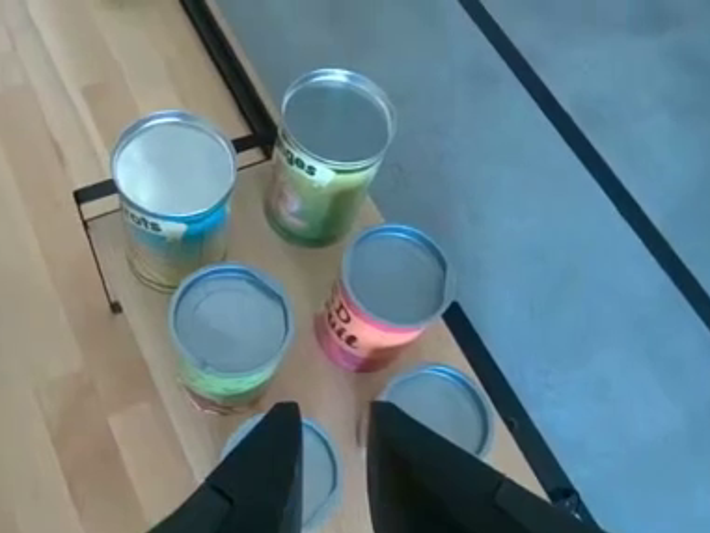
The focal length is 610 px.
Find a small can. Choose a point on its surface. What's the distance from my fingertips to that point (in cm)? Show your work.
Where the fingertips would meet: pixel (325, 440), depth: about 10.9 cm
Small can: pixel (228, 306), depth: about 32.2 cm
Forward = object depth - fingertip depth = 32.2 - 10.9 = 21.3 cm
Right of the fingertips: about -3.1 cm
Down from the fingertips: about -3.4 cm
Straight-line distance = sqrt(forward^2 + right^2 + down^2) = sqrt(21.3^2 + (-3.1)^2 + (-3.4)^2) = 21.8 cm
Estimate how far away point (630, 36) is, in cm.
197.2
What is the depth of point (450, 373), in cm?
35.1
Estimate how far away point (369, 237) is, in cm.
34.5
